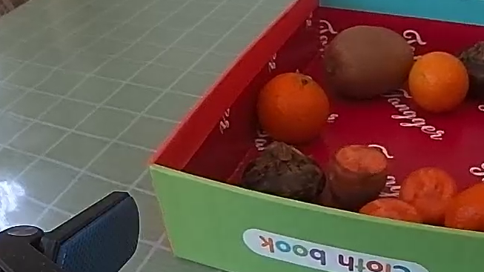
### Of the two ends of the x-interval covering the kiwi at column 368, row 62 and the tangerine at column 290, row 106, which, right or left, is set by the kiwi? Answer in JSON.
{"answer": "right"}

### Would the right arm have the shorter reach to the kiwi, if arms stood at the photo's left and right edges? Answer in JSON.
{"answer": "yes"}

